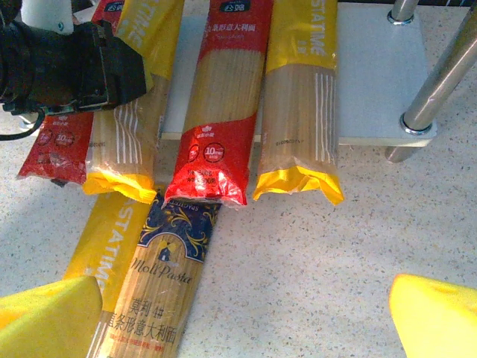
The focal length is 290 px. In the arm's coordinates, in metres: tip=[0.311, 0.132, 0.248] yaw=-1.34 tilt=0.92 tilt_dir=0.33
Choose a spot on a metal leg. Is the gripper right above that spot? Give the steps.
Metal leg: at (457, 59)
Going straight down, the gripper lands at: (271, 314)
Offset right in the image ≈ 0.152 m
Offset up in the image ≈ 0.166 m
Image right, in the arm's axes = (cos(yaw), sin(yaw)) = (cos(-1.34), sin(-1.34)) = (0.229, -0.973)
Image up, in the arm's axes = (-sin(yaw), cos(yaw)) = (0.973, 0.229)
Move = offset right · image right + offset up · image up = 0.152 · (0.229, -0.973) + 0.166 · (0.973, 0.229) = (0.196, -0.110) m
New position = tip + move = (0.311, 0.132) + (0.196, -0.110) = (0.507, 0.022) m
Length of the move = √(0.196² + (-0.110)²) = 0.225 m
Lined up (within 0.02 m)? 0.225 ≥ 0.02, so no
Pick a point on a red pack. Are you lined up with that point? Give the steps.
Red pack: at (211, 171)
Going straight down, the gripper lands at: (271, 314)
Offset right in the image ≈ -0.047 m
Offset up in the image ≈ 0.119 m
Image right, in the arm's axes = (cos(yaw), sin(yaw)) = (cos(-1.34), sin(-1.34)) = (0.229, -0.973)
Image up, in the arm's axes = (-sin(yaw), cos(yaw)) = (0.973, 0.229)
Move = offset right · image right + offset up · image up = -0.047 · (0.229, -0.973) + 0.119 · (0.973, 0.229) = (0.105, 0.073) m
New position = tip + move = (0.311, 0.132) + (0.105, 0.073) = (0.416, 0.205) m
Length of the move = √(0.105² + 0.073²) = 0.128 m
Lined up (within 0.02 m)? 0.128 ≥ 0.02, so no
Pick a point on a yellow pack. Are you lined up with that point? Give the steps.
Yellow pack: at (299, 122)
Going straight down, the gripper lands at: (271, 314)
Offset right in the image ≈ 0.039 m
Offset up in the image ≈ 0.165 m
Image right, in the arm's axes = (cos(yaw), sin(yaw)) = (cos(-1.34), sin(-1.34)) = (0.229, -0.973)
Image up, in the arm's axes = (-sin(yaw), cos(yaw)) = (0.973, 0.229)
Move = offset right · image right + offset up · image up = 0.039 · (0.229, -0.973) + 0.165 · (0.973, 0.229) = (0.169, 0.000) m
New position = tip + move = (0.311, 0.132) + (0.169, 0.000) = (0.480, 0.132) m
Length of the move = √(0.169² + 0.000²) = 0.169 m
Lined up (within 0.02 m)? 0.169 ≥ 0.02, so no
